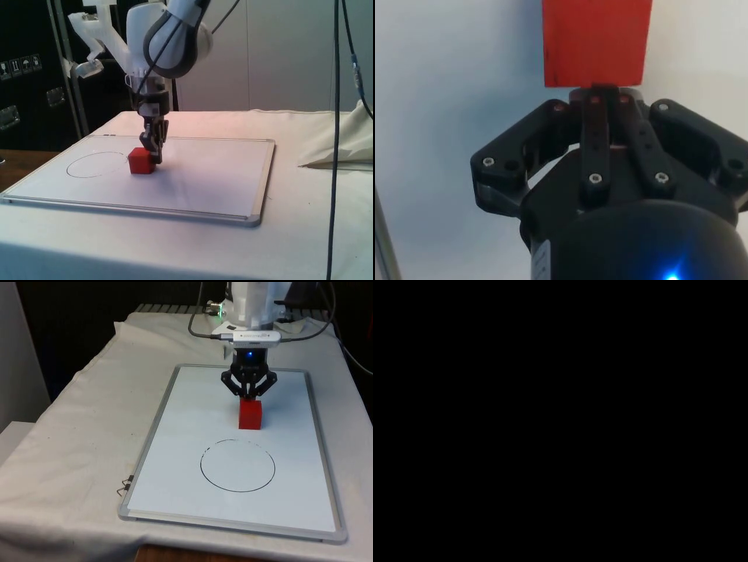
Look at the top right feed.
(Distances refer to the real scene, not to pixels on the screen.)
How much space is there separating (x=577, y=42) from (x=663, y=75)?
0.116m

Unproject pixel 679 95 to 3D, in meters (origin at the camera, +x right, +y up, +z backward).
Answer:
(0.076, 0.029, -0.294)

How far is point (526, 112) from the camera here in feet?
0.991

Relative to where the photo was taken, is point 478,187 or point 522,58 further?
point 522,58

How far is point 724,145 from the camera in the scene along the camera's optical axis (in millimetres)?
161

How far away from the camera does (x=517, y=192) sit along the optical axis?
15.3cm

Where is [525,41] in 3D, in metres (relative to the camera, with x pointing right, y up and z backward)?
(-0.022, 0.059, -0.269)

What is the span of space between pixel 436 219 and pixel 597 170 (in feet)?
0.882

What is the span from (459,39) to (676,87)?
0.139 meters

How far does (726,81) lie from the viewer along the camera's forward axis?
0.287 m

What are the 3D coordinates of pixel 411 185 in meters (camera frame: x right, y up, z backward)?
(-0.118, -0.036, -0.347)

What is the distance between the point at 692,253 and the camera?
106 mm

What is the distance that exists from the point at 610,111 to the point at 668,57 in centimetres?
11.7

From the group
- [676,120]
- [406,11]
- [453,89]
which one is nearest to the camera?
[676,120]

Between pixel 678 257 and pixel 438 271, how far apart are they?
357mm

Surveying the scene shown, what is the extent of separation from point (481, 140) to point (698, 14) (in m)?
0.164

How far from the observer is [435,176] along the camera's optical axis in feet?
1.118

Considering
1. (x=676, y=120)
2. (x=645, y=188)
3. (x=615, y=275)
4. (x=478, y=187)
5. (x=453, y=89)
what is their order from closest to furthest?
1. (x=615, y=275)
2. (x=645, y=188)
3. (x=478, y=187)
4. (x=676, y=120)
5. (x=453, y=89)

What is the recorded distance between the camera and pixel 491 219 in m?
0.373

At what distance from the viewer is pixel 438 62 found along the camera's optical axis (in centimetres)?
27.9

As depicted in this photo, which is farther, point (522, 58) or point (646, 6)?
point (522, 58)

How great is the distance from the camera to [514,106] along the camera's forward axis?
299 mm

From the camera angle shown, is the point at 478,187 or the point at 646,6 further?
the point at 646,6
